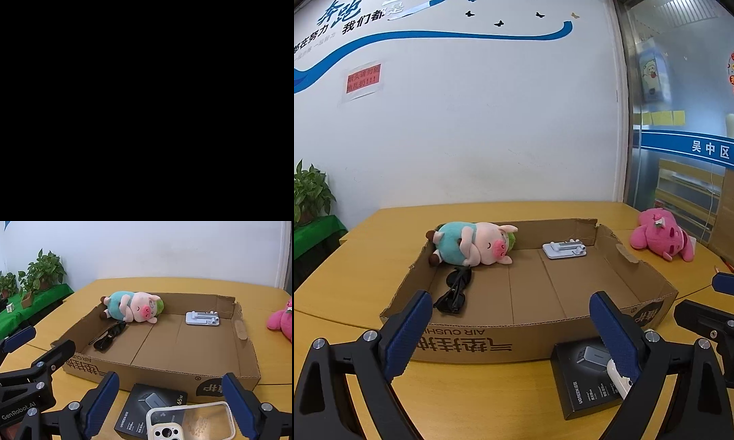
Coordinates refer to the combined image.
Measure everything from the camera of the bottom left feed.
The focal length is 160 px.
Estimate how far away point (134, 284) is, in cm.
91.8
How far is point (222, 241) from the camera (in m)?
0.83
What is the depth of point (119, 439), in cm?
22.3
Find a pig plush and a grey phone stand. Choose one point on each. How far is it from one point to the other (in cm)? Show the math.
Pig plush: pixel (134, 305), depth ≈ 48.5 cm
Grey phone stand: pixel (203, 318), depth ≈ 50.8 cm
Difference in the image plane ≈ 22.2 cm
Depth difference = 50.8 - 48.5 = 2.3 cm
Distance = √(difference in the image plane² + depth difference²) = √(22.2² + 2.3²) = 22.3 cm
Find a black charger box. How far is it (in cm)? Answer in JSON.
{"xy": [140, 409], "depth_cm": 23.4}
